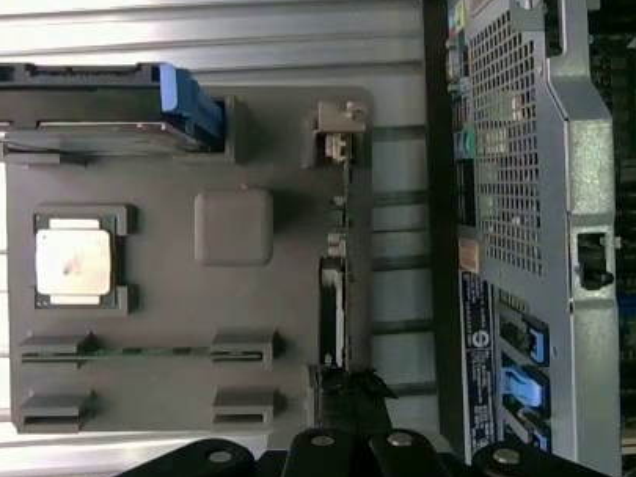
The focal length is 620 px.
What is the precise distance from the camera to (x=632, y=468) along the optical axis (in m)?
0.377

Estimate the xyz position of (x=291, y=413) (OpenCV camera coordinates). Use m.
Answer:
(-0.016, 0.105, 0.380)

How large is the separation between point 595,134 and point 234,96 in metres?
0.189

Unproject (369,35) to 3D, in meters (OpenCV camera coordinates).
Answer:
(0.032, -0.125, 0.372)

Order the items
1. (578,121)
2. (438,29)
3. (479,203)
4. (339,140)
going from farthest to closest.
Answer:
(438,29), (479,203), (339,140), (578,121)

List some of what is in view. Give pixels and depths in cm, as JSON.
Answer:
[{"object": "gpu", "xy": [333, 297], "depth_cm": 30.3}]

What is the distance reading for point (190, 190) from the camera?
1.215 feet

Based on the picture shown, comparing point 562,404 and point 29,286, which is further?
point 29,286

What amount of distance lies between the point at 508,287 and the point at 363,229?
0.117 metres

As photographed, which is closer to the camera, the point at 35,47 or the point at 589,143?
the point at 589,143

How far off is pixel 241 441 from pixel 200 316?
0.083 metres

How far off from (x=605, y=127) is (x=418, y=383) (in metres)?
0.224

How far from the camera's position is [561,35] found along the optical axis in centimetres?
22.4

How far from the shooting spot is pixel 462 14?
12.86 inches

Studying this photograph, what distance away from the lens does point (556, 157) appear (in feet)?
0.719

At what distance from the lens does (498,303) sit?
14.18 inches

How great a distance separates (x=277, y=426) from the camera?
37.6 cm

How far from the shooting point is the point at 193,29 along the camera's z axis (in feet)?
1.215
